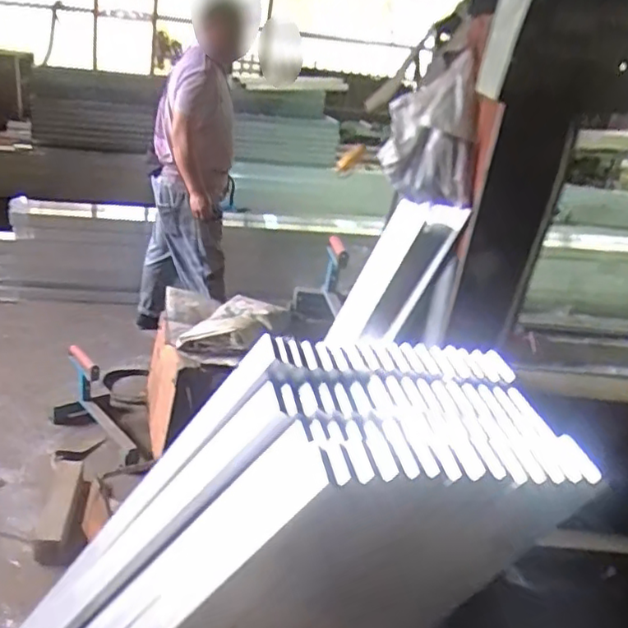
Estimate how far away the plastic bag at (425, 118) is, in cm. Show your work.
Edge pixels: (464, 49), (453, 206)
Actual span ≈ 27.3 cm
Apparent span = sqrt((464 - 453)^2 + (206 - 49)^2) = 157 px
Focal length ≈ 630 px
Distance = focal length * actual span / apparent span = 630 * 27.3 / 157 = 109.5 cm
